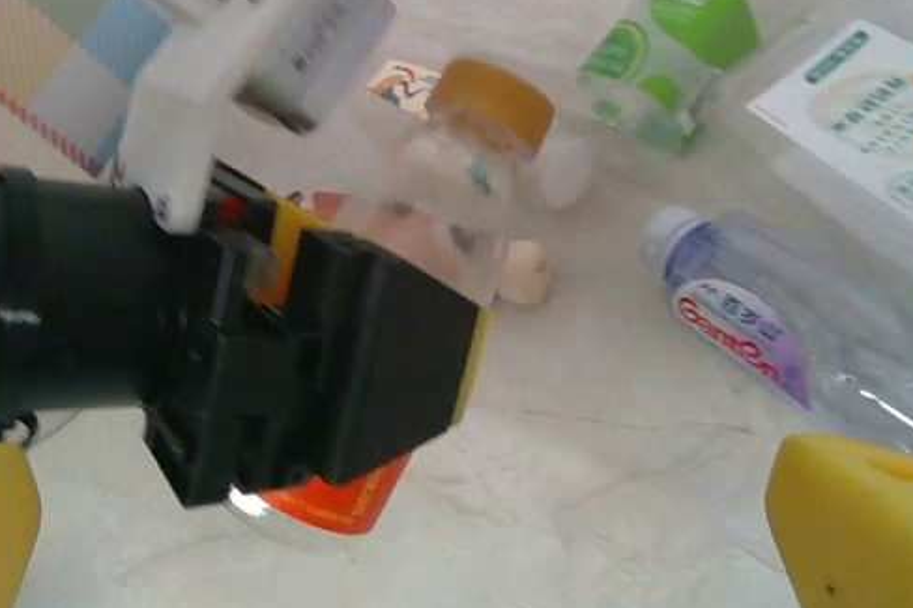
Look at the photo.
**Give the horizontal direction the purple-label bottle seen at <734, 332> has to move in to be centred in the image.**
left

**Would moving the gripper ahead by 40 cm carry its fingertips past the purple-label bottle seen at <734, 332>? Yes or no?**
yes

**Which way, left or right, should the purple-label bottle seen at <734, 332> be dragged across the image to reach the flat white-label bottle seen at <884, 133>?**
right

